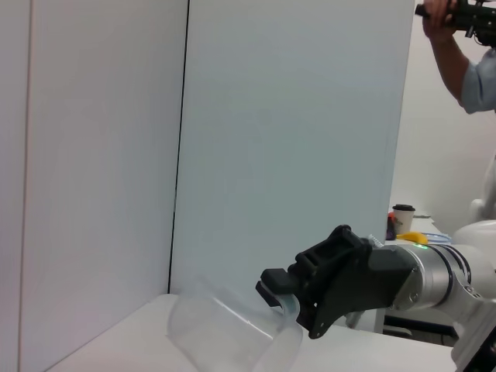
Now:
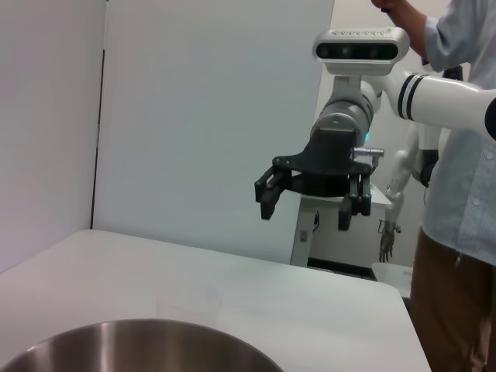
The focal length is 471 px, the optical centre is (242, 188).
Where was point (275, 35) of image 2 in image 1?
[348, 96]
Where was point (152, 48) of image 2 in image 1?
[226, 115]
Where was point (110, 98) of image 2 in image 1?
[187, 164]
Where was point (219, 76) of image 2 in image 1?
[292, 138]
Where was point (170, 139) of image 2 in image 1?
[245, 201]
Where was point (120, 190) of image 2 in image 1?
[196, 252]
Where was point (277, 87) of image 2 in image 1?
[351, 147]
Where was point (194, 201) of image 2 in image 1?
[270, 263]
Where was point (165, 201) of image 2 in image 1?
[240, 264]
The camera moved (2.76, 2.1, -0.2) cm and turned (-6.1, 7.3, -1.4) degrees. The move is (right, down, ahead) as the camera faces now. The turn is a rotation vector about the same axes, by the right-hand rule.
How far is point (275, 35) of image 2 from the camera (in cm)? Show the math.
In image 1: (348, 96)
Lens distortion: small
Without the rotation = (348, 96) rotated by (6.1, -7.3, 1.4) degrees = (291, 47)
Shift in x = 291 − 275 = 16 px
Pixels from centre = 291 − 242 = 49 px
Depth = (focal length × move right − pixels from centre × move ahead) / shift = (471 × 2.76 − 49 × (-0.2)) / 16 = (1299.96 − (-9.8)) / 16 = 1309.76 / 16 = 81.9 cm
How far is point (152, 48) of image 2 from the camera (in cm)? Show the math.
In image 1: (226, 115)
Lens distortion: small
Without the rotation = (226, 115) rotated by (6.1, -7.3, 1.4) degrees = (167, 60)
Shift in x = 167 − 152 = 15 px
Pixels from centre = 167 − 242 = -75 px
Depth = (focal length × move right − pixels from centre × move ahead) / shift = (471 × 2.76 − (-75) × (-0.2)) / 15 = (1299.96 − 15) / 15 = 1284.96 / 15 = 85.7 cm
